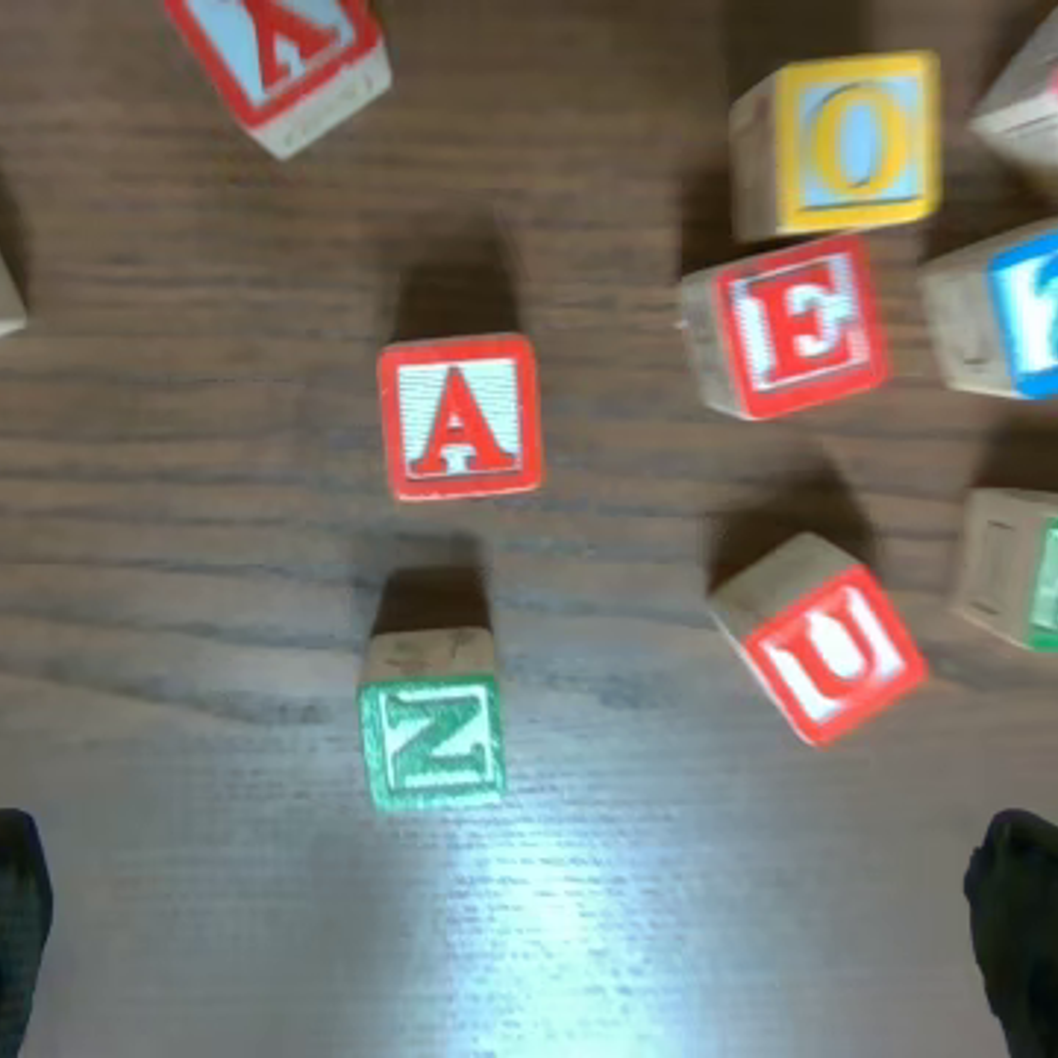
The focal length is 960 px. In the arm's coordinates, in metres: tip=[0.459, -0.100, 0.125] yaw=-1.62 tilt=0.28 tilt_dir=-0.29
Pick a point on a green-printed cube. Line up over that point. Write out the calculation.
Green-printed cube: pixel (430, 680)
Going straight down, the gripper lands at: (460, 574)
Gap right in the image ≈ -0.006 m
Gap up in the image ≈ -0.015 m
Image right, in the arm's axes = (cos(yaw), sin(yaw)) = (cos(-1.62), sin(-1.62)) = (-0.049, -0.999)
Image up, in the arm's axes = (-sin(yaw), cos(yaw)) = (0.999, -0.049)
Move = gap right × image right + gap up × image up = -0.006 × (-0.049, -0.999) + (-0.015) × (0.999, -0.049) = (-0.015, 0.007) m
Goal = tip + move = (0.459, -0.100) + (-0.015, 0.007) = (0.444, -0.093) m
Distance to move = √((-0.015)² + 0.007²) = 0.017 m
Lined up before moving (within 0.02 m)? 0.017 < 0.02, so yes
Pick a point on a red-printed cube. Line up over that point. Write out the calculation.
Red-printed cube: pixel (465, 451)
Going straight down, the gripper lands at: (460, 574)
Gap right in the image ≈ 0.000 m
Gap up in the image ≈ 0.032 m
Image right, in the arm's axes = (cos(yaw), sin(yaw)) = (cos(-1.62), sin(-1.62)) = (-0.049, -0.999)
Image up, in the arm's axes = (-sin(yaw), cos(yaw)) = (0.999, -0.049)
Move = gap right × image right + gap up × image up = 0.000 × (-0.049, -0.999) + 0.032 × (0.999, -0.049) = (0.032, -0.002) m
Goal = tip + move = (0.459, -0.100) + (0.032, -0.002) = (0.491, -0.102) m
Distance to move = √(0.032² + (-0.002)²) = 0.032 m
Lined up before moving (within 0.02 m)? 0.032 ≥ 0.02, so no
